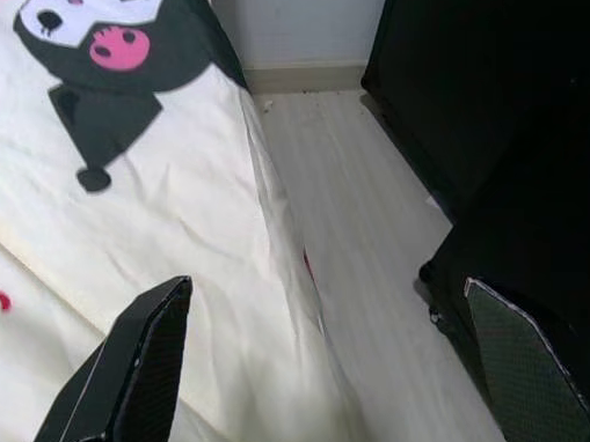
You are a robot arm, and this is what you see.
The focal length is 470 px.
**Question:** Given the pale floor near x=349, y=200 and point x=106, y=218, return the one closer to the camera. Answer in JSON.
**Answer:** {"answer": "point x=106, y=218"}

